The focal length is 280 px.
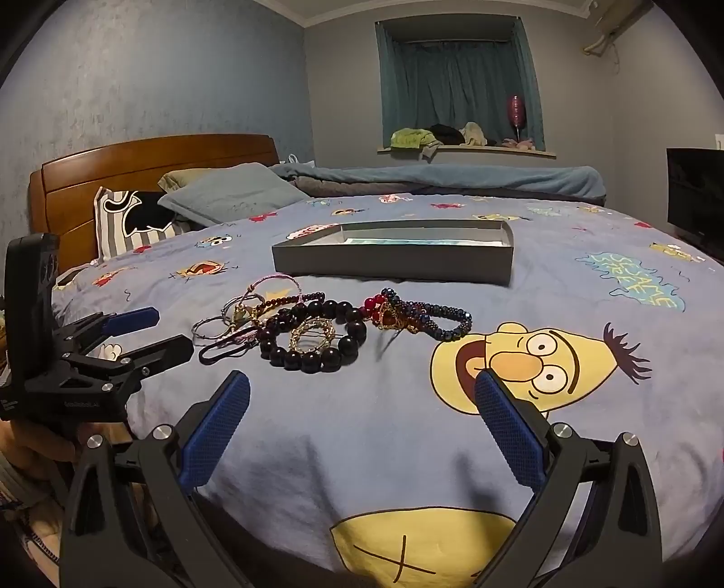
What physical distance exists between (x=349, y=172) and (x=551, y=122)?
6.194 feet

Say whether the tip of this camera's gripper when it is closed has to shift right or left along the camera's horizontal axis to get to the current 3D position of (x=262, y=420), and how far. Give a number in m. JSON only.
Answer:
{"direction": "left", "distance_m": 0.059}

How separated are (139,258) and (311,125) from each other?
7.697 ft

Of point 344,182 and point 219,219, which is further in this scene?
point 344,182

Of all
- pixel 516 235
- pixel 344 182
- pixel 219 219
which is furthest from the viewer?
pixel 344 182

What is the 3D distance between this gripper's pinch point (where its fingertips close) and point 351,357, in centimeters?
6.6

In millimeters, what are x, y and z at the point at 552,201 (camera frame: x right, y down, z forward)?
(816, -404, 916)

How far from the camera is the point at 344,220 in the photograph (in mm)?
738

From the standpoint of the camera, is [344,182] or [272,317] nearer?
[272,317]

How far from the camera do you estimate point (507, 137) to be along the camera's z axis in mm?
2273

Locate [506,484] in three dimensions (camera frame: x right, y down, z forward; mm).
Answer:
(69, 88, 94)

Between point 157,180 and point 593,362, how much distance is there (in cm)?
158.3

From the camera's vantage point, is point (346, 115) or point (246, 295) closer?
point (246, 295)

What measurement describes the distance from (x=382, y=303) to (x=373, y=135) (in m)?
2.536

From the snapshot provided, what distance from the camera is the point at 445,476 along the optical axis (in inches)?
4.25

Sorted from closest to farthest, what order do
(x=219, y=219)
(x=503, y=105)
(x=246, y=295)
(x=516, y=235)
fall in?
1. (x=246, y=295)
2. (x=516, y=235)
3. (x=219, y=219)
4. (x=503, y=105)

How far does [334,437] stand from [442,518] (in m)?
0.071

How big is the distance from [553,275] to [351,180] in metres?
1.285

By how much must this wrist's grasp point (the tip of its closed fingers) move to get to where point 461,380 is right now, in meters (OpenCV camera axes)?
(0.062, 0.015, 0.029)

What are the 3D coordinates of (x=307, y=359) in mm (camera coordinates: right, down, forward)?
(-36, 44, 190)

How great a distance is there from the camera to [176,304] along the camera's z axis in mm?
306

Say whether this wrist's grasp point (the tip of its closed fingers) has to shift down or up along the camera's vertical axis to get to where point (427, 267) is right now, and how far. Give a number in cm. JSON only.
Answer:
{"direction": "up", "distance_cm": 6.6}

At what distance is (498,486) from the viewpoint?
9.5 centimetres

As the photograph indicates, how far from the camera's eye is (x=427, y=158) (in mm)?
2202

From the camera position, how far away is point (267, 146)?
1776mm

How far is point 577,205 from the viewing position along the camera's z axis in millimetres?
812

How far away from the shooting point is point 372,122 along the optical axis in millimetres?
2200
